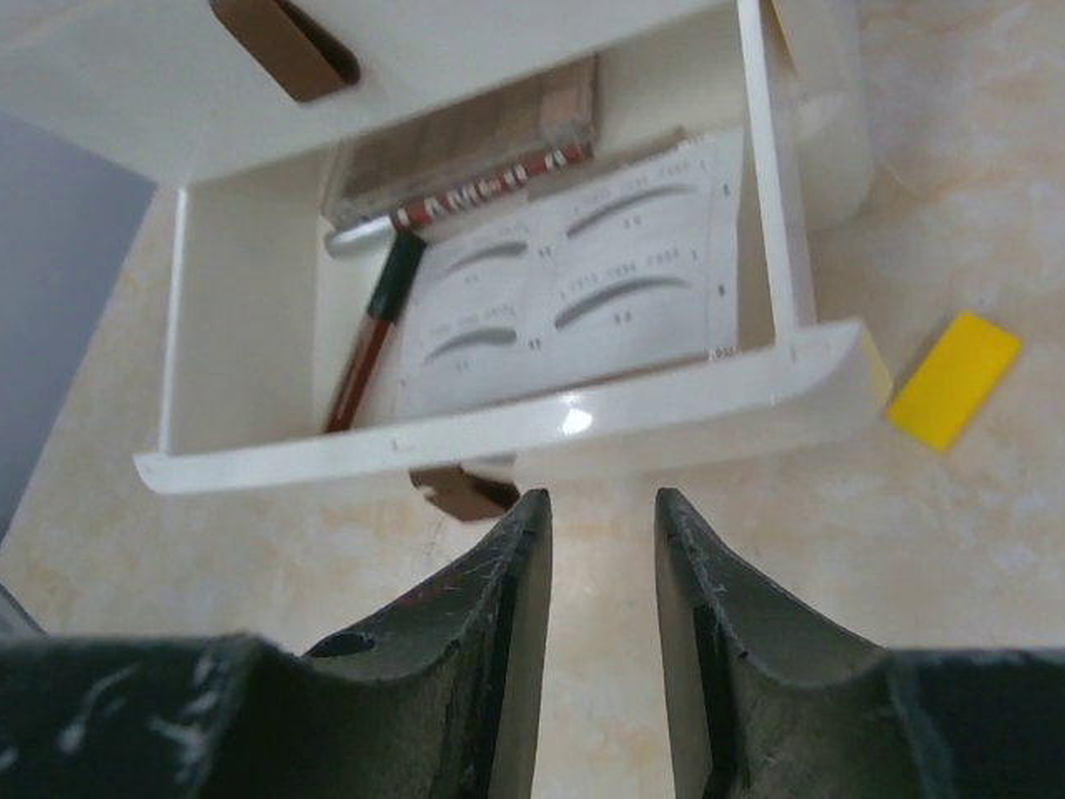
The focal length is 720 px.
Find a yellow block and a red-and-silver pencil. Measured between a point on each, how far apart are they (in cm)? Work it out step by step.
Yellow block: at (952, 380), depth ≈ 27.0 cm
Red-and-silver pencil: at (466, 200), depth ≈ 29.6 cm
Difference in the image plane ≈ 20.3 cm
Depth difference = 29.6 - 27.0 = 2.6 cm
Distance = √(difference in the image plane² + depth difference²) = √(20.3² + 2.6²) = 20.5 cm
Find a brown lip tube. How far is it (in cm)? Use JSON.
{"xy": [363, 342], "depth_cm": 30.6}
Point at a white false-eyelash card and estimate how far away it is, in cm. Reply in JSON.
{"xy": [583, 283], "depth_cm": 23.9}
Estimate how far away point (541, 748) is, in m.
0.34
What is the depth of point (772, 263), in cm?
17.6
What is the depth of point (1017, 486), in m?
0.28
